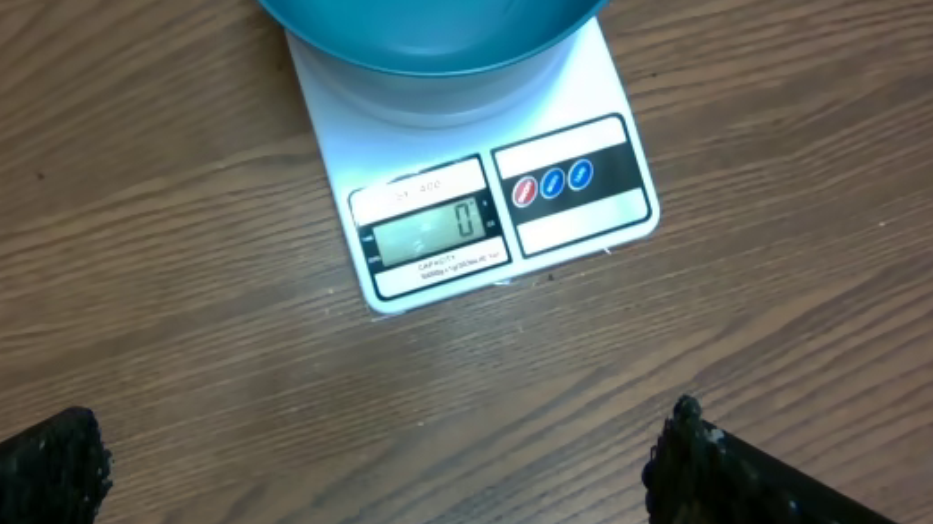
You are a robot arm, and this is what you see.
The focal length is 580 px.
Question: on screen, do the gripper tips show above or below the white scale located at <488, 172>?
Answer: below

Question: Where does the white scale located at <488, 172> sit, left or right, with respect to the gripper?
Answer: right

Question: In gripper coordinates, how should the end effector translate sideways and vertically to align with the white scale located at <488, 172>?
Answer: right by 4.8cm, then down by 2.4cm

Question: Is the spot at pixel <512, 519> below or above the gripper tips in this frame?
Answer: below

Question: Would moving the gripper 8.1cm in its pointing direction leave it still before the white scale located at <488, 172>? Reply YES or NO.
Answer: YES

